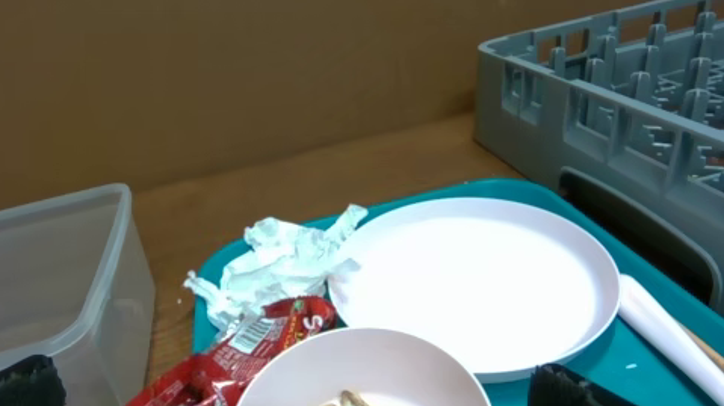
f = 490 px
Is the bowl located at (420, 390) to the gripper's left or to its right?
Should be right.
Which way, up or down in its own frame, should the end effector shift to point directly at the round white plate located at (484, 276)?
It's down in the gripper's frame.
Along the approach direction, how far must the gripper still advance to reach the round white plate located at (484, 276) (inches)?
8.7 inches forward.
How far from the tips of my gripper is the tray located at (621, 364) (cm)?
About 25.6 centimetres from the tray located at (621, 364).
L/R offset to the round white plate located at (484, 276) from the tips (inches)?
Should be 5.3 inches right.
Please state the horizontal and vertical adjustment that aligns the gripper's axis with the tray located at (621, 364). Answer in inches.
It's 7.1 inches right and 4.8 inches down in the gripper's frame.
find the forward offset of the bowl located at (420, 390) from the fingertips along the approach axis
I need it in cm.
That'd be 11.8 centimetres.
